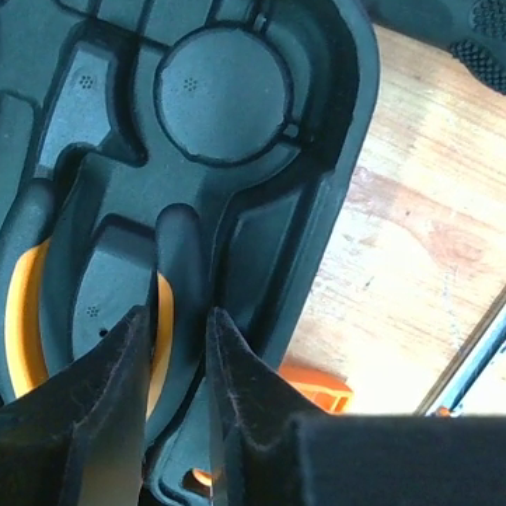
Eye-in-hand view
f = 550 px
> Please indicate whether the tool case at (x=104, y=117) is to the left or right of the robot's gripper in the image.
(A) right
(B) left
(B) left
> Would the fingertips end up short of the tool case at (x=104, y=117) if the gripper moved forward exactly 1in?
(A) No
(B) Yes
(B) Yes
